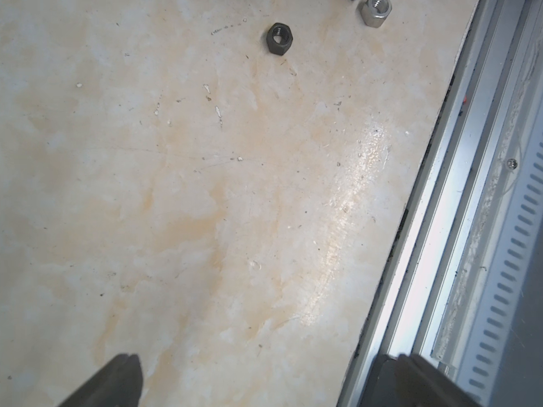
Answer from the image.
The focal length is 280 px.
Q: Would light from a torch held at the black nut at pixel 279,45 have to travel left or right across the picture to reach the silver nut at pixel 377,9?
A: right
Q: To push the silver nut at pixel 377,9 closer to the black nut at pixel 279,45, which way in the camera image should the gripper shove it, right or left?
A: left
